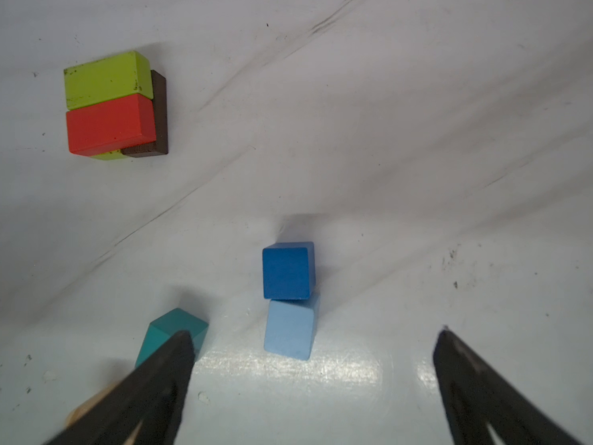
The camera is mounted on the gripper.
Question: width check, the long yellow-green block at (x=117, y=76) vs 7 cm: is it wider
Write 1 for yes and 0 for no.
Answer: 0

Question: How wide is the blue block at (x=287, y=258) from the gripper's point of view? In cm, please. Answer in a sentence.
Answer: The true width of the blue block at (x=287, y=258) is 3.3 cm.

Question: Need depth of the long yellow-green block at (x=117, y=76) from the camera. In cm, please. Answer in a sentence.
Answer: Relative to the camera, the long yellow-green block at (x=117, y=76) sits at a depth of 19.3 cm.

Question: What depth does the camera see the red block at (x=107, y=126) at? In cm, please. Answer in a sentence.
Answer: The red block at (x=107, y=126) lies at roughly 19.2 cm from the camera.

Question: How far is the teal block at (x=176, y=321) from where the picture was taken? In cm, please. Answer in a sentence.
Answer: The teal block at (x=176, y=321) is at a depth of 19.2 cm.

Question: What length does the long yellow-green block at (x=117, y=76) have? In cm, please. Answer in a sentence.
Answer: In the real world, the longest dimension of the long yellow-green block at (x=117, y=76) is about 6.4 cm.

